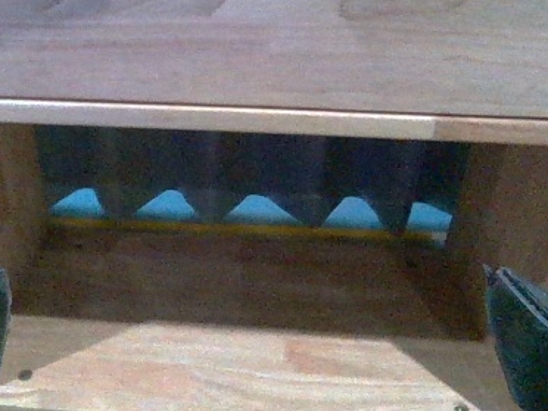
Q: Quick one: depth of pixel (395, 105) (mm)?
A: It's roughly 413 millimetres from the lens.
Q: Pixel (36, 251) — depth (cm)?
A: It's 79.8 centimetres away.
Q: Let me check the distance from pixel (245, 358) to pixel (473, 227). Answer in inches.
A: Roughly 12.4 inches.
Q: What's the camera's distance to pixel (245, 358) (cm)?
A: Somewhere near 67.8 centimetres.
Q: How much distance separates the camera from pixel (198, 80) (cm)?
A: Estimated at 39.6 centimetres.
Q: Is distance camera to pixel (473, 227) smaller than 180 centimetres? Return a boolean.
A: True
